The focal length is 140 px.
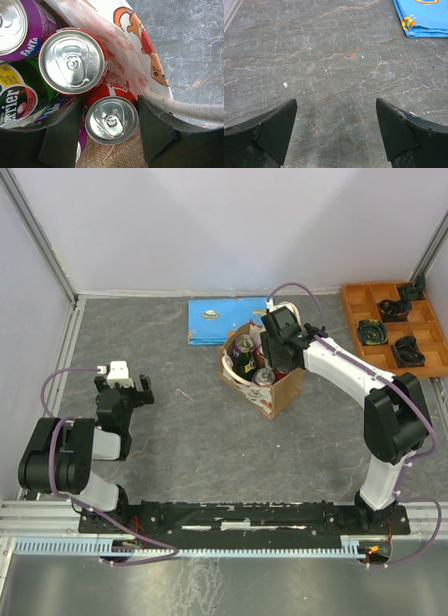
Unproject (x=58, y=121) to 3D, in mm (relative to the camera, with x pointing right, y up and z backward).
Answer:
(-31, -22, -79)

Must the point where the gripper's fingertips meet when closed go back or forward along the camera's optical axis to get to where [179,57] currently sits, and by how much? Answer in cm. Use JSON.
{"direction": "forward", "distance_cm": 9.8}

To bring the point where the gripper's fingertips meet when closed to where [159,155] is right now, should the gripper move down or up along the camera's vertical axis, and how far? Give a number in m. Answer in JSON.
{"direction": "down", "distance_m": 0.023}

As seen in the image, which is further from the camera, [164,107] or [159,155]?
[164,107]

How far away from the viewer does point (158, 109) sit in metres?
0.103

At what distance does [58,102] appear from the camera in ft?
0.537

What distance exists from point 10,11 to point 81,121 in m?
0.107

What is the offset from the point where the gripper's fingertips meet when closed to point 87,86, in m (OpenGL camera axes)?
(-0.020, 0.015, 0.030)

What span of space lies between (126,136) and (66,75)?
79mm

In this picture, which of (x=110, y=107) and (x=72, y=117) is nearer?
(x=72, y=117)

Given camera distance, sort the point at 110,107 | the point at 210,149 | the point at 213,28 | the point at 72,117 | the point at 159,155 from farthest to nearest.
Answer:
1. the point at 213,28
2. the point at 110,107
3. the point at 72,117
4. the point at 159,155
5. the point at 210,149

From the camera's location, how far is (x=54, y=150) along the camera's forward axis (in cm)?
6.7

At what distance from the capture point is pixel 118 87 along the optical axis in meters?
0.138

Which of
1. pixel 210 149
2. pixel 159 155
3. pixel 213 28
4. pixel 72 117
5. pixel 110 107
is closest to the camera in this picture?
pixel 210 149

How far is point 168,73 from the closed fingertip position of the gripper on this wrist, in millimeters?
153

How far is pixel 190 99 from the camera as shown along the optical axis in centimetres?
27.2

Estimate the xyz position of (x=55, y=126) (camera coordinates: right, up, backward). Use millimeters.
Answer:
(-29, -22, -70)

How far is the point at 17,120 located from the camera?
0.119 metres

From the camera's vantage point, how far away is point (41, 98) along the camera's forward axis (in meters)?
0.137

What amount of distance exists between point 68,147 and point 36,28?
98 mm

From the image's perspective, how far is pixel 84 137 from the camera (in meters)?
0.142

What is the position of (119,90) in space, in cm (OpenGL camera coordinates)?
(0.7, -0.6, -13.4)

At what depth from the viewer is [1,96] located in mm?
99

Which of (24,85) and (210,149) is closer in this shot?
(210,149)

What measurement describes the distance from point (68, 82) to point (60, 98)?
63 millimetres

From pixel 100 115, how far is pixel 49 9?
4.99 inches
